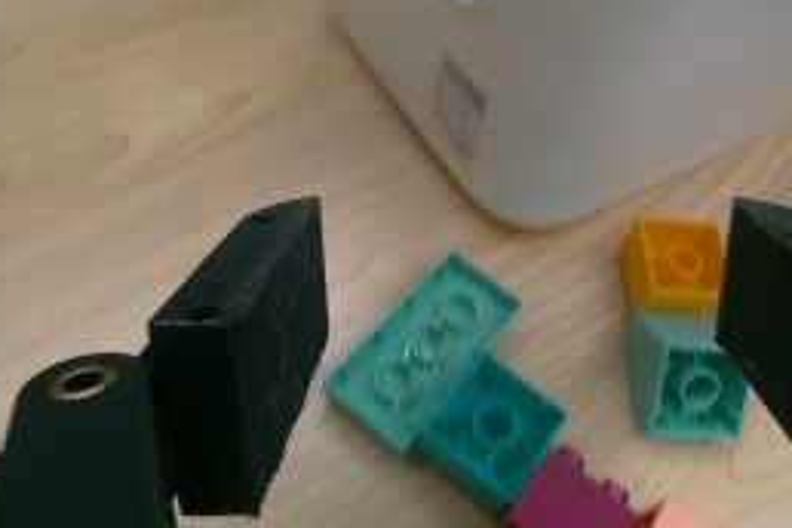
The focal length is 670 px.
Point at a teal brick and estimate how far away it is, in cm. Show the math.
Position in the image: (495, 428)
Edge pixels: (457, 481), (529, 385)
Size in pixels = √((529 - 457)² + (481 - 385)²) = 120 px
Real size ≈ 3.4 cm
Distance = focal length × real size / size in pixels = 670 × 3.4 / 120 = 19.0 cm
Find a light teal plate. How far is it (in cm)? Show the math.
Position in the image: (425, 348)
Edge pixels: (384, 317), (461, 379)
Size in pixels = √((461 - 384)² + (379 - 317)²) = 99 px
Real size ≈ 3.1 cm
Distance = focal length × real size / size in pixels = 670 × 3.1 / 99 = 21.0 cm
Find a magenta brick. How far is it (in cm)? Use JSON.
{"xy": [578, 517], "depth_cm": 17.1}
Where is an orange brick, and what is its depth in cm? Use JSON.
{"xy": [673, 262], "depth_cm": 24.3}
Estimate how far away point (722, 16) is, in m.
0.177
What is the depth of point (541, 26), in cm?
17.3
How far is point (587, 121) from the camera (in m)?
0.197
